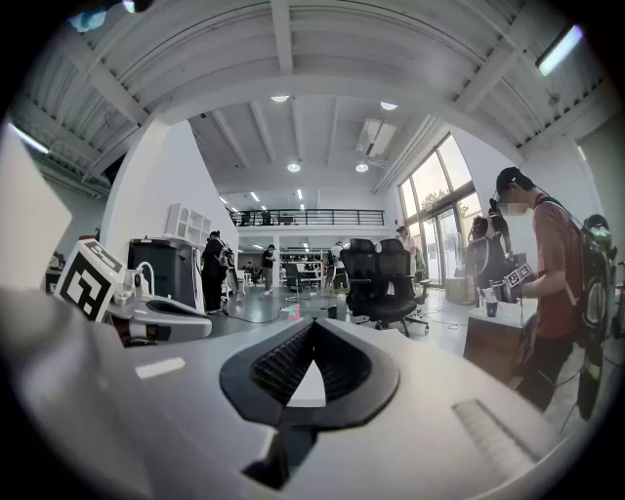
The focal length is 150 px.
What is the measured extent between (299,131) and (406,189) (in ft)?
15.916

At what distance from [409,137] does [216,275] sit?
6.367m

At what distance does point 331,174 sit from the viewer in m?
6.541

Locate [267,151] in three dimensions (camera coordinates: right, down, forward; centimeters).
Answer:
(-210.9, -404.1, 547.9)

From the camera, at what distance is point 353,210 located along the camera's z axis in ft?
21.746

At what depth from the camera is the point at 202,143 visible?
4361mm

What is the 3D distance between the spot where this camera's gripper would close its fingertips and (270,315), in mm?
2618

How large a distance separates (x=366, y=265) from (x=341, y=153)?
5864 mm

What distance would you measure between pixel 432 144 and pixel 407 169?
1.485 m

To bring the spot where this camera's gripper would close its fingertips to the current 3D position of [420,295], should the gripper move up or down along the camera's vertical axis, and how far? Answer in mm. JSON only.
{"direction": "down", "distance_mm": 533}

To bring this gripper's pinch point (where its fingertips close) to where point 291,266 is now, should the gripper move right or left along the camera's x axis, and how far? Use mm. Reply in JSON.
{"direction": "left", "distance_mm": 659}

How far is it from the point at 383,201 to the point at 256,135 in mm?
6369

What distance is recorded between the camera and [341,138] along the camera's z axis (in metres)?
4.927

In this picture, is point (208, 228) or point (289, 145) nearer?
point (208, 228)

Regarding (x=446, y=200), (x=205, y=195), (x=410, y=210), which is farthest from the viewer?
(x=410, y=210)

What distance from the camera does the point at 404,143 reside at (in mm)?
3956

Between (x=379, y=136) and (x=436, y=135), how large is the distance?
6.002 ft

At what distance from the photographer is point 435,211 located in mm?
3853

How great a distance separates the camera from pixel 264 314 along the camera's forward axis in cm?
235.8

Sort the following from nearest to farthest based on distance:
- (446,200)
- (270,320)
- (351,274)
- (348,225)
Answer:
(351,274), (270,320), (446,200), (348,225)

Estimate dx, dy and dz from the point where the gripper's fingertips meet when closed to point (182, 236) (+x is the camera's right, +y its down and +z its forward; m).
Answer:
(-2.378, -0.220, 1.964)

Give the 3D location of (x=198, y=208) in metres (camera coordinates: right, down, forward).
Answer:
(-2.473, -0.794, 2.553)

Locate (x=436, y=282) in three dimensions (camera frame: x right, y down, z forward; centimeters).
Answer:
(382.7, 117.1, 386.7)

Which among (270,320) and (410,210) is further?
(410,210)

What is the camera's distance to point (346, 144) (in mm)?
5166

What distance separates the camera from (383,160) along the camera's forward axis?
5.336 m

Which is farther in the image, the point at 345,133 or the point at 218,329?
the point at 345,133
